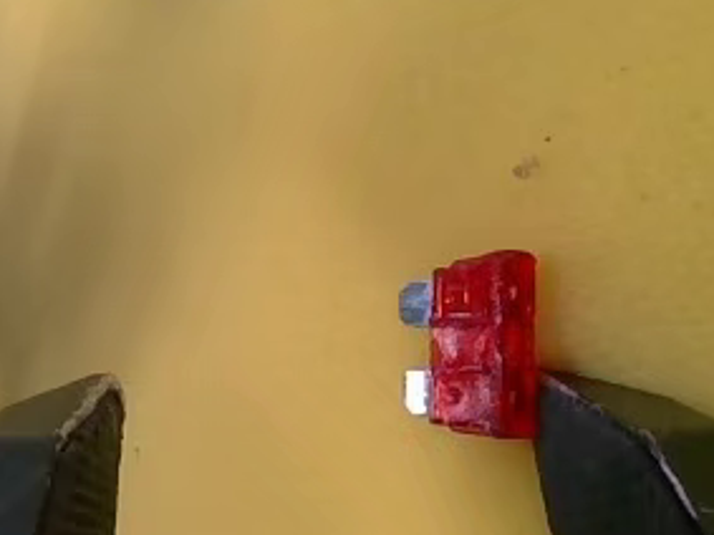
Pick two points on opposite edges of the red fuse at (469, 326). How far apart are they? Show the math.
Real size ≈ 1.7 cm
Opposite edges: (468, 261), (472, 433)
Apparent size = sqrt((472 - 468)^2 + (433 - 261)^2) = 172 px
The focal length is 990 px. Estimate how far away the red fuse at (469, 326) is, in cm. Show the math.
Distance = focal length * real size / apparent size = 990 * 1.7 / 172 = 9.8 cm
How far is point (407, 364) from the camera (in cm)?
10.9
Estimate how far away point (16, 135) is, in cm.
22.0
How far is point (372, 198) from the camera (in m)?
0.12
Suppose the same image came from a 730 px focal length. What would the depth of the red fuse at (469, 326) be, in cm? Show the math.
Distance = focal length * real size / apparent size = 730 * 1.7 / 172 = 7.2 cm
